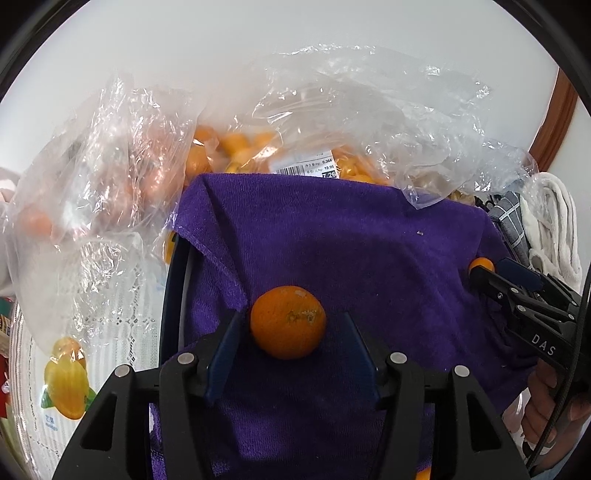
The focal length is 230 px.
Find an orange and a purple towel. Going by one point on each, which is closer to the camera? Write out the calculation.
Orange: at (288, 319), depth ≈ 10.6 cm
Purple towel: at (382, 260), depth ≈ 17.2 cm
Depths: 10.6 < 17.2
Closer to the camera: orange
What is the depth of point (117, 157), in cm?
11.8
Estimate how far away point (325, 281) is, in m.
0.154
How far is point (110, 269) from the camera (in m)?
0.133
